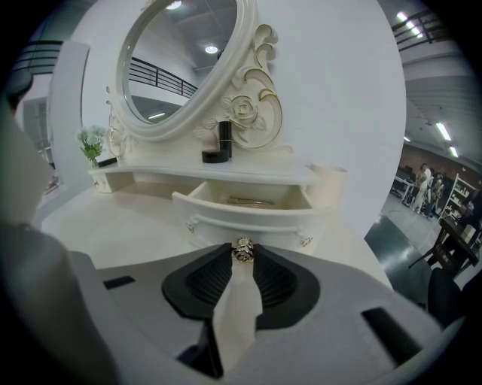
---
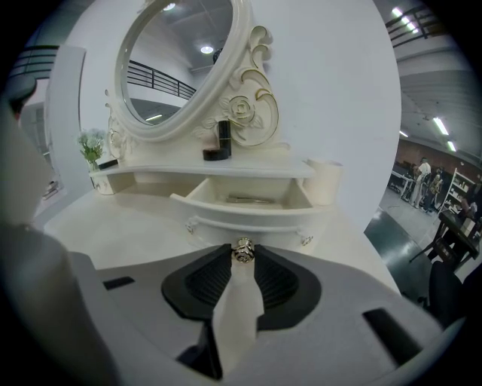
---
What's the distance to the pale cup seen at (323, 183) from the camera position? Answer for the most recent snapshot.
18.9 cm
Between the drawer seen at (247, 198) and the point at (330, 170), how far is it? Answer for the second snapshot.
16.7 cm
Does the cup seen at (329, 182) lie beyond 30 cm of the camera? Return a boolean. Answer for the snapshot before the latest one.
false
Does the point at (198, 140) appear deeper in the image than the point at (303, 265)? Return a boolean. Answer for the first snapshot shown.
true
